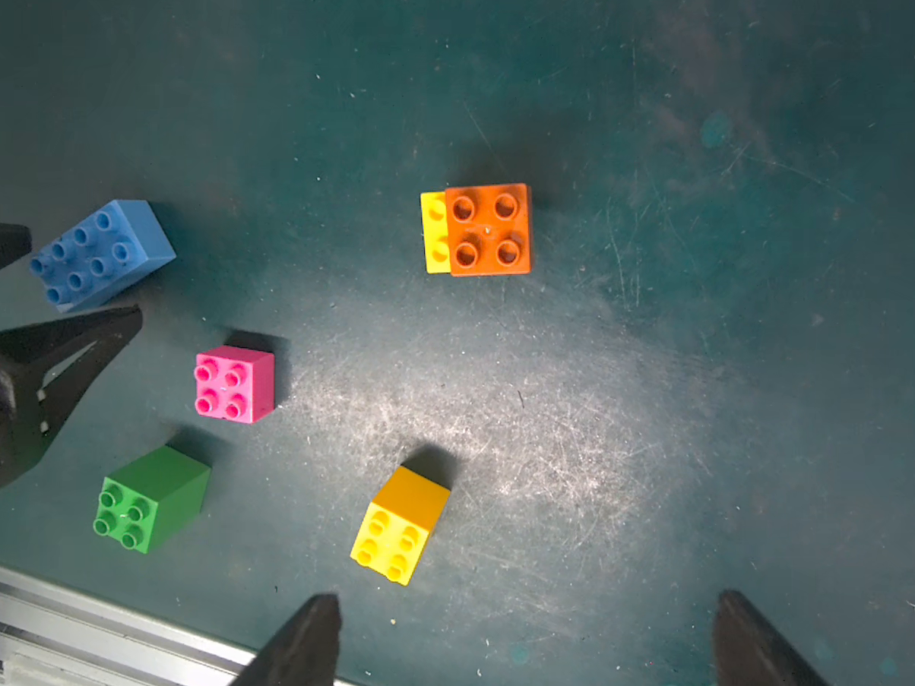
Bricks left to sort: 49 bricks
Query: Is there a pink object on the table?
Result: Yes, there is a pink object on the table.
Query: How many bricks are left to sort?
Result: There are 49 bricks left to sort.
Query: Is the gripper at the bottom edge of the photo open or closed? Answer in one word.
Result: Open
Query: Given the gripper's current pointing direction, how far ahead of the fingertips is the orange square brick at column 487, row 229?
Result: 0.131 m
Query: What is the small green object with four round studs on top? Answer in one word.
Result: Brick
